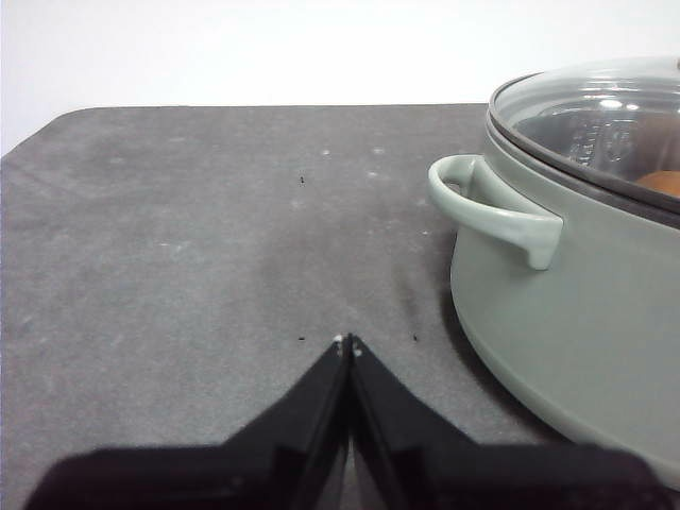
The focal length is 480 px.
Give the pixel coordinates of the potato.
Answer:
(661, 183)

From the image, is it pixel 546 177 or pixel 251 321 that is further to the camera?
pixel 251 321

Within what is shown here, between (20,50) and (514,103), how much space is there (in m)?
0.712

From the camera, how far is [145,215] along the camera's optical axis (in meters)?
0.438

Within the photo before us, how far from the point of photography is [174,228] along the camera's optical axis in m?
0.418

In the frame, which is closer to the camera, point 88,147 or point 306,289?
point 306,289

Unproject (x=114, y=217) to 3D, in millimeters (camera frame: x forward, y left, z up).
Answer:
(436, 210, 35)

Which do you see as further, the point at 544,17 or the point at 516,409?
the point at 544,17

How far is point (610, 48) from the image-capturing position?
29.77 inches

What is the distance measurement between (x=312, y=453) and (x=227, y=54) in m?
0.726

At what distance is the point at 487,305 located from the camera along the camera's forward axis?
9.59 inches

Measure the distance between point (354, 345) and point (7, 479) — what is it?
20.3cm

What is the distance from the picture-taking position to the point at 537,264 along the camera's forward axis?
20.1 centimetres

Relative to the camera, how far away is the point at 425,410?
0.295 feet

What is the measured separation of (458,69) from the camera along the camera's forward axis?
0.750m

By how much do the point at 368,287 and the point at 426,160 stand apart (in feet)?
0.837

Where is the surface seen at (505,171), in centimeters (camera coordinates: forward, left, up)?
(22.0, -7.1, 3.8)

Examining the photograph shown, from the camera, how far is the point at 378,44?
71.9 cm
